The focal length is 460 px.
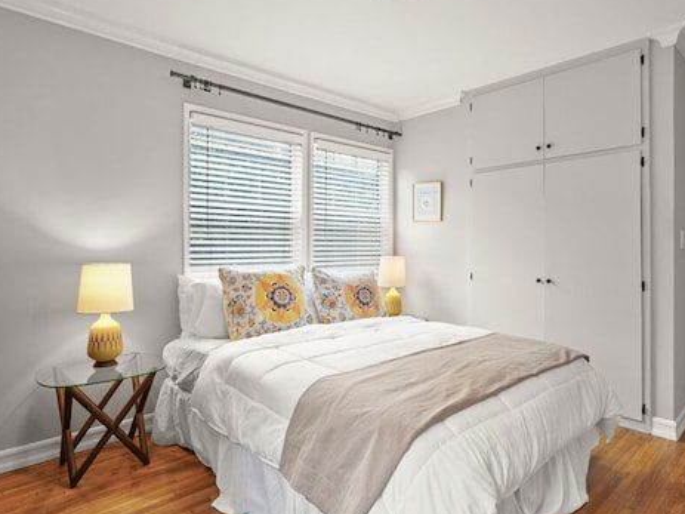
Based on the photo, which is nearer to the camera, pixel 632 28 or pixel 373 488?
pixel 373 488

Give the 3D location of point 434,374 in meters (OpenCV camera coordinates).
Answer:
(0.41, 0.51, 2.02)

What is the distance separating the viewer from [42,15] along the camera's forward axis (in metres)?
2.80

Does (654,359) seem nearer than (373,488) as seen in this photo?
No

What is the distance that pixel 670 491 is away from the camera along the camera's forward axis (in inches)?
85.6

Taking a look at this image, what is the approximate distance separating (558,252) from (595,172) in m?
0.62

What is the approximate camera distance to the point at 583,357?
2379mm

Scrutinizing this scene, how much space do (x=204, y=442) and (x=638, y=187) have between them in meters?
3.08

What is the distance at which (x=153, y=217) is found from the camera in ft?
10.6

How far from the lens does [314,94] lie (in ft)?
13.1

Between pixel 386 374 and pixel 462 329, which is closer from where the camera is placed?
pixel 386 374

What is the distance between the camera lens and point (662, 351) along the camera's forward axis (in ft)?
9.25

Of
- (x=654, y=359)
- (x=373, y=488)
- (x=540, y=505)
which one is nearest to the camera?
(x=373, y=488)

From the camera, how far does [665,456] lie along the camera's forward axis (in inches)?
99.8

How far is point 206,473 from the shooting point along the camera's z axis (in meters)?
2.64

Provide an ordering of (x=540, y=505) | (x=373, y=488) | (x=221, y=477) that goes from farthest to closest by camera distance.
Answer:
1. (x=221, y=477)
2. (x=540, y=505)
3. (x=373, y=488)

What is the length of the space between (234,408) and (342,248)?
2.27 meters

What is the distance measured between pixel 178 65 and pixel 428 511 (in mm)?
3161

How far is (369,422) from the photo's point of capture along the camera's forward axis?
5.41 feet

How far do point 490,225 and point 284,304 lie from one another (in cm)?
182

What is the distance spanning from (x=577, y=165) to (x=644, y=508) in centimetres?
216

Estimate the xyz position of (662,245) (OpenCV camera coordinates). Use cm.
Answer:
(208, -8, 280)

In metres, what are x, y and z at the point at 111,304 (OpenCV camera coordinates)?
(-1.24, 0.25, 2.69)
